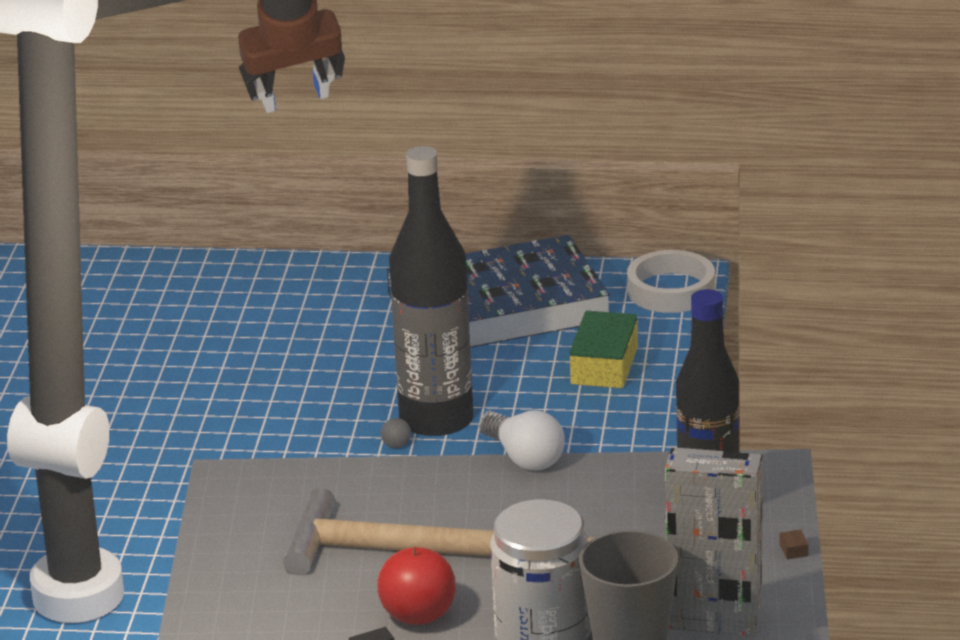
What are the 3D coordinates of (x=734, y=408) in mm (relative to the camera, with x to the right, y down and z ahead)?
(240, 84, 3141)

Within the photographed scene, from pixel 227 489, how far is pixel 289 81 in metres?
2.523

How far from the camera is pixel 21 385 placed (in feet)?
11.356

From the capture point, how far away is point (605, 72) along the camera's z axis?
5.708 m

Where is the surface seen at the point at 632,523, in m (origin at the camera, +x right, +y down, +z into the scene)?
(0.146, 0.195, 3.193)

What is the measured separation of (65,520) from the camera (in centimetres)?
304.8

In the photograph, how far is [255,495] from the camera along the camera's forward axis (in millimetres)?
3262

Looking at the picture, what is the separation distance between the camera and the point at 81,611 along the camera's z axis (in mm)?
3079

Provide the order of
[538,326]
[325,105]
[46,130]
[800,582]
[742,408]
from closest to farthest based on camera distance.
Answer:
[46,130], [800,582], [538,326], [742,408], [325,105]

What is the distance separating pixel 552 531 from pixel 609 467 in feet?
1.051

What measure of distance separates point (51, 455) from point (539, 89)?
9.032ft

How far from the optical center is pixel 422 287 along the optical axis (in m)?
3.256

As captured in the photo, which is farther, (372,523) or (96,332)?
(96,332)

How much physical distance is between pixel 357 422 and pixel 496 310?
21.7 cm

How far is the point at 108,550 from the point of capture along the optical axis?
319.1 centimetres

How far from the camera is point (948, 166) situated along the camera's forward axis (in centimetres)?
536.2

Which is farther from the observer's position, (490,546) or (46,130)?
(490,546)
